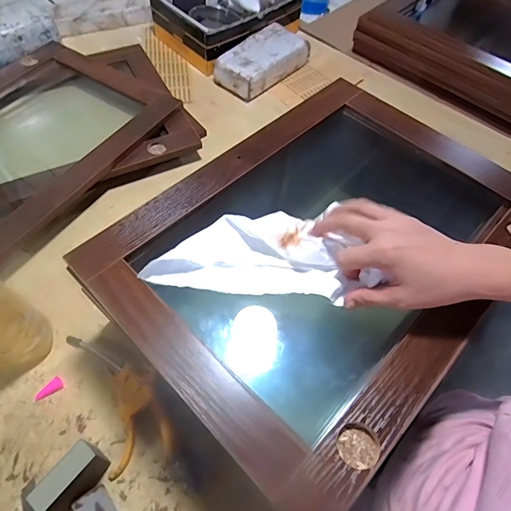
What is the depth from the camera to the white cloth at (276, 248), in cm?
39.4
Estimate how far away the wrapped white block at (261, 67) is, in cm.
85.9
